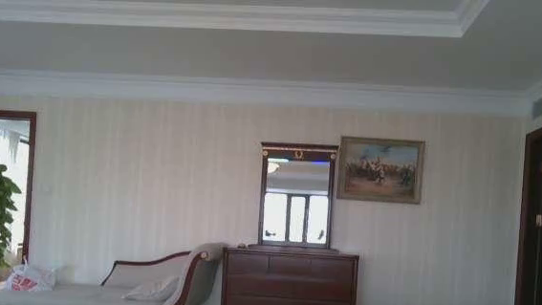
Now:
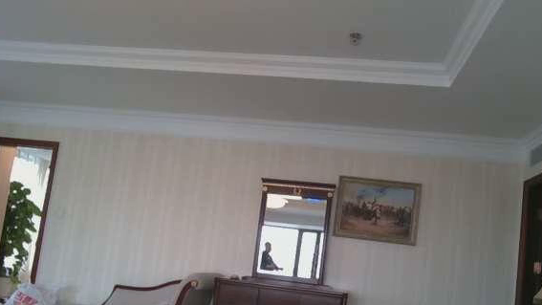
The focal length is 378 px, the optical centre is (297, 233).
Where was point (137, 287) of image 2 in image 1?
[138, 262]
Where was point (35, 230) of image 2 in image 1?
[17, 209]
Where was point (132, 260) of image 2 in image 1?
[130, 234]
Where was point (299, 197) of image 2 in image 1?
[301, 160]
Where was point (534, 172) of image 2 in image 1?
[538, 125]
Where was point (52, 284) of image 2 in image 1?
[47, 264]
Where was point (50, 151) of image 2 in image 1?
[24, 122]
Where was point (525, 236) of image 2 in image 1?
[527, 190]
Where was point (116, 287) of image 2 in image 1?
[116, 263]
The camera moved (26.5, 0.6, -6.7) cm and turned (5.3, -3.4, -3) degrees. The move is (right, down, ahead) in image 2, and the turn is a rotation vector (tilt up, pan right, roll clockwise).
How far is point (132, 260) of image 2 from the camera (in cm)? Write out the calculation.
Same point in image 1: (130, 234)
Lens distortion: small
Without the rotation = (130, 234) rotated by (-5.3, 3.4, 3) degrees = (155, 261)
Parallax in x = 155 - 132 = 23 px
Pixels from centre = 155 - 297 = -142 px
Depth = (focal length · move right - pixels from centre · move ahead) / parallax = (378 · 26.5 - (-142) · (-6.7)) / 23 = (10017 - 951.4) / 23 = 9065.6 / 23 = 394.2 cm
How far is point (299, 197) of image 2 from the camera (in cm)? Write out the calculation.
Same point in image 1: (301, 160)
Lens distortion: small
Without the rotation = (301, 160) rotated by (-5.3, 3.4, 3) degrees = (326, 196)
Parallax in x = 326 - 299 = 27 px
Pixels from centre = 326 - 297 = 29 px
Depth = (focal length · move right - pixels from centre · move ahead) / parallax = (378 · 26.5 - 29 · (-6.7)) / 27 = (10017 - (-194.3)) / 27 = 10211.3 / 27 = 378.2 cm
